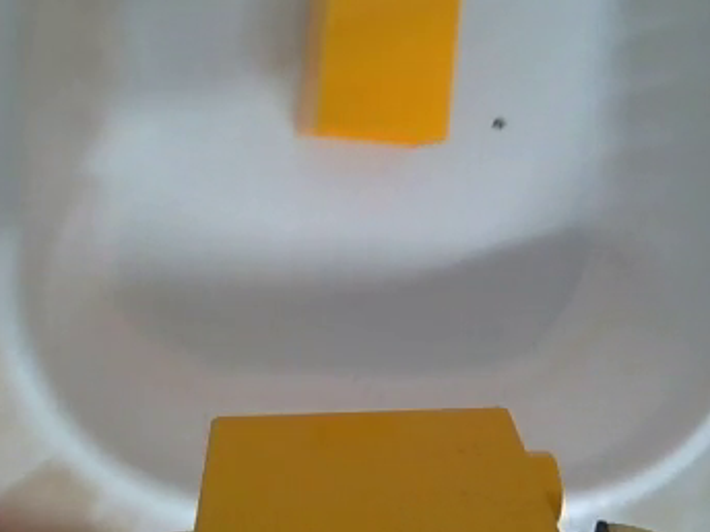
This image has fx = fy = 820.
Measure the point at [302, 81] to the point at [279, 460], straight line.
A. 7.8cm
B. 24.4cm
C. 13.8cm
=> C.
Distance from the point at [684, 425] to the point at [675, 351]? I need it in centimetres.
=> 2.2cm
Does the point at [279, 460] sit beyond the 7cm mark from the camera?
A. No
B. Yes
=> B.
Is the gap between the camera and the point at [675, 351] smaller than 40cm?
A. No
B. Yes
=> B.
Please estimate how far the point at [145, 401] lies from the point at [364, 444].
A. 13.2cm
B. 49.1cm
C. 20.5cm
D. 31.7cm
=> A.
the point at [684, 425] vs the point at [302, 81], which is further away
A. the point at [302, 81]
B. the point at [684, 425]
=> A.
